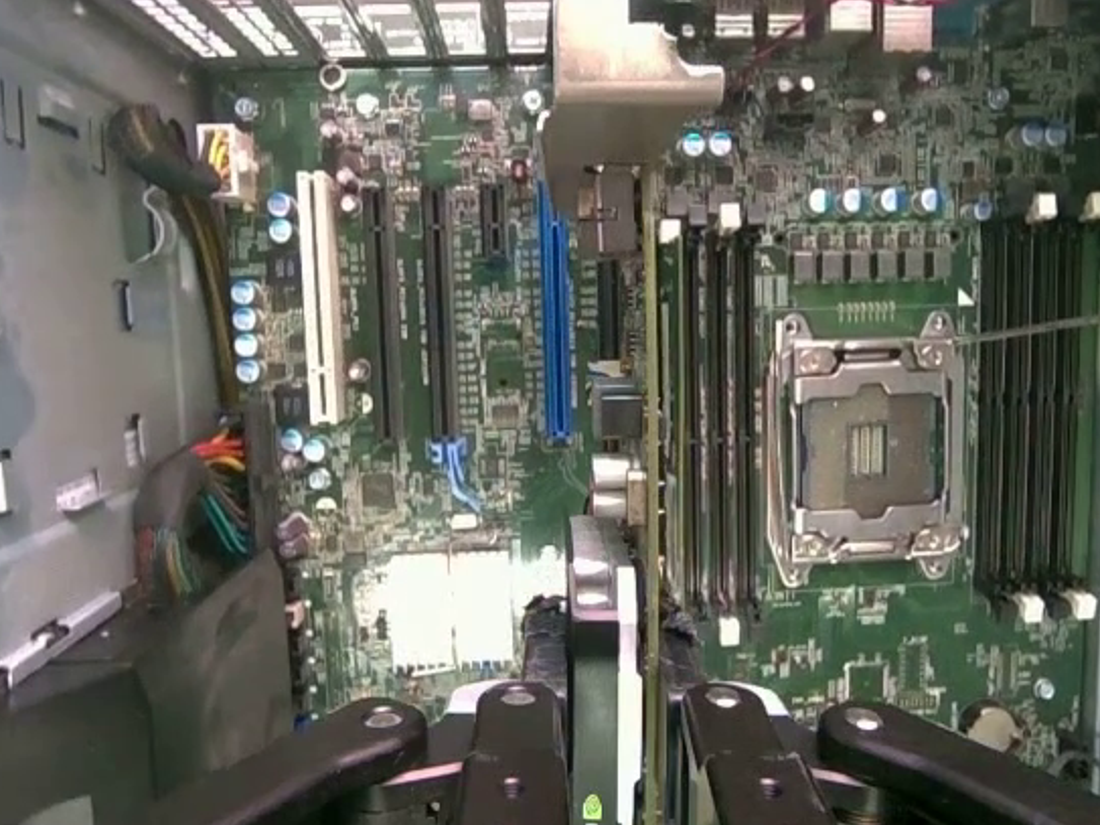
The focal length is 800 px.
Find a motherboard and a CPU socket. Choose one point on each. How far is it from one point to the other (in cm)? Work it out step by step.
Motherboard: at (878, 228), depth ≈ 29.2 cm
CPU socket: at (863, 461), depth ≈ 29.8 cm
Offset in the image plane ≈ 8.6 cm
Depth offset = 29.8 - 29.2 = 0.6 cm
Distance = sqrt(offset in the image plane^2 + depth offset^2) = sqrt(8.6^2 + 0.6^2) = 8.6 cm
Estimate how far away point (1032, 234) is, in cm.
29.3
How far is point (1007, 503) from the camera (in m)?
0.301
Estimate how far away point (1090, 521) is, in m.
0.306
